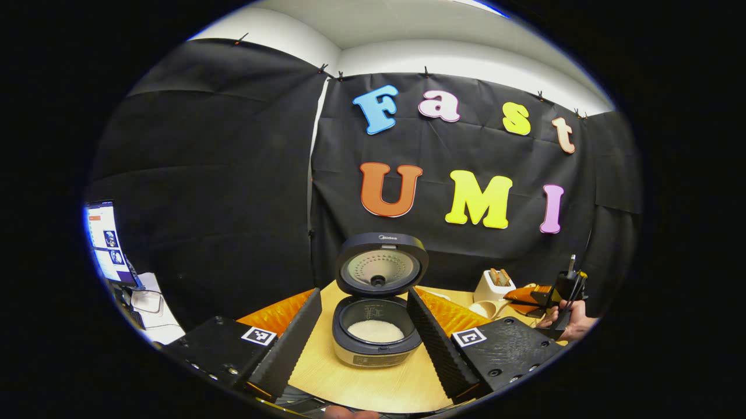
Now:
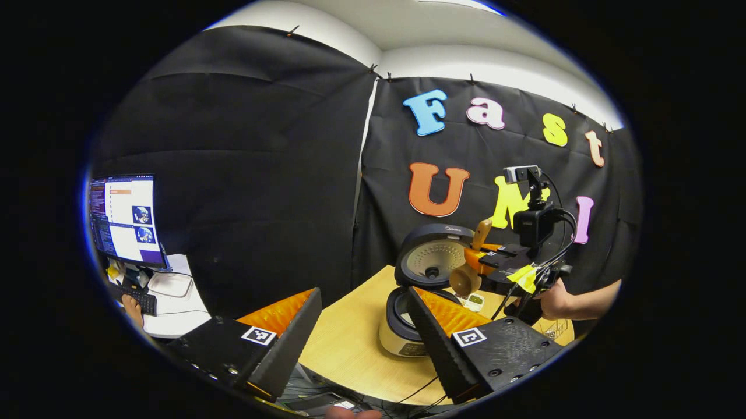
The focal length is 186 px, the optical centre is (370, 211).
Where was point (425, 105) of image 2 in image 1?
[375, 102]
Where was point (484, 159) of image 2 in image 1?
[438, 153]
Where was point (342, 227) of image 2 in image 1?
[298, 234]
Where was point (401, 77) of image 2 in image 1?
[352, 75]
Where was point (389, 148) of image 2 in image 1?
[338, 150]
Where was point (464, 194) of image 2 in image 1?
[418, 191]
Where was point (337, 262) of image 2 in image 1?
[298, 269]
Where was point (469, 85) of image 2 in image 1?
[423, 78]
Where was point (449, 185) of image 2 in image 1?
[402, 184]
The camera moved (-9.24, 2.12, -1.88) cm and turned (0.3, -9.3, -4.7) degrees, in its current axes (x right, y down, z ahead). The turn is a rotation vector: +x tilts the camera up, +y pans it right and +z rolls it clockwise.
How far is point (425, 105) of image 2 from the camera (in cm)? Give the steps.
Match in image 1: (375, 102)
Lens distortion: too large to triangulate
Estimated depth: about 88.4 cm
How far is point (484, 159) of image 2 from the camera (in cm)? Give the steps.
Match in image 1: (438, 153)
Lens distortion: too large to triangulate
Estimated depth: about 79.4 cm
